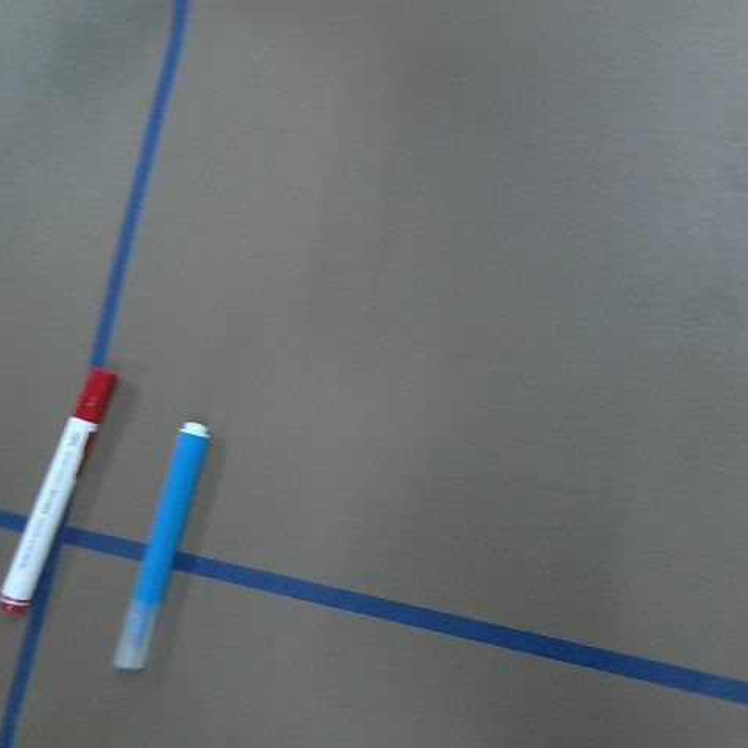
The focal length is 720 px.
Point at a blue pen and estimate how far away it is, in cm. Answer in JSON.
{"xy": [195, 437], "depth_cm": 39.9}
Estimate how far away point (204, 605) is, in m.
0.39
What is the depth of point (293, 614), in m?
0.38
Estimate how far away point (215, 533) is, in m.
0.40
